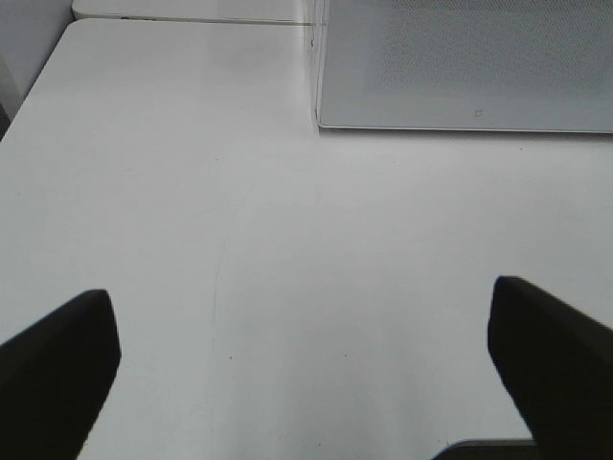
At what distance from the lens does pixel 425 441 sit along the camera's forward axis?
1.108 ft

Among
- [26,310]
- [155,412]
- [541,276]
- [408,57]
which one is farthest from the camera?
[408,57]

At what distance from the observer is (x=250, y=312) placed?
0.395 m

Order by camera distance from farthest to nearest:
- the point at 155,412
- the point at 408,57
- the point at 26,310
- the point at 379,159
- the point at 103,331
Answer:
the point at 379,159 > the point at 408,57 > the point at 26,310 > the point at 155,412 > the point at 103,331

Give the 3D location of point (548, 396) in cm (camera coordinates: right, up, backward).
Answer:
(5.0, -3.9, -9.8)

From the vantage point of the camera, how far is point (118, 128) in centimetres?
53.3

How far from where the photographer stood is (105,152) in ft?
1.667

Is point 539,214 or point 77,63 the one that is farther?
point 77,63

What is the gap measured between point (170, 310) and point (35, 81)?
372 mm

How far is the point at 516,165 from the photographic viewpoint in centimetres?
51.8

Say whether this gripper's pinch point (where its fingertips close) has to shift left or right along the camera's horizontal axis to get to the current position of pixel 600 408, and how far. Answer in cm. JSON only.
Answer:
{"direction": "right", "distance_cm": 5.1}

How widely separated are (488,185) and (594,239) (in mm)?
109

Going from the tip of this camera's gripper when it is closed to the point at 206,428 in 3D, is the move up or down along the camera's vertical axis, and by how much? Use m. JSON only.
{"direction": "down", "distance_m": 0.123}

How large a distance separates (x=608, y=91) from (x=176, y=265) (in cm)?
47.7

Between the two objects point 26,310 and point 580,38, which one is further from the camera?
point 580,38

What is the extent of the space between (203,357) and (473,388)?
20.8 cm

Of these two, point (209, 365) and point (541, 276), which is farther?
point (541, 276)

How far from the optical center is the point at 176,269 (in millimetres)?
419

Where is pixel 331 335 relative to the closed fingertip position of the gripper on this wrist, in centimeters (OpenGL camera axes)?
(2.2, -7.1, -26.4)

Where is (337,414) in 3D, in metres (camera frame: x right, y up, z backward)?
(0.024, -0.150, -0.346)

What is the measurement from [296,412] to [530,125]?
40.5 centimetres

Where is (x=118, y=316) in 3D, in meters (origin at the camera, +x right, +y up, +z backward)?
(-0.152, -0.088, -0.388)

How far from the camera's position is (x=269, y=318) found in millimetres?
392

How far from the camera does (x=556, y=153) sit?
1.749 feet

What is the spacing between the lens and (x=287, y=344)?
37.8 cm

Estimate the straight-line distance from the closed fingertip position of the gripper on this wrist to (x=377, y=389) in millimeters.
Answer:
266

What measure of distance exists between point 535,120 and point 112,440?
0.512 metres
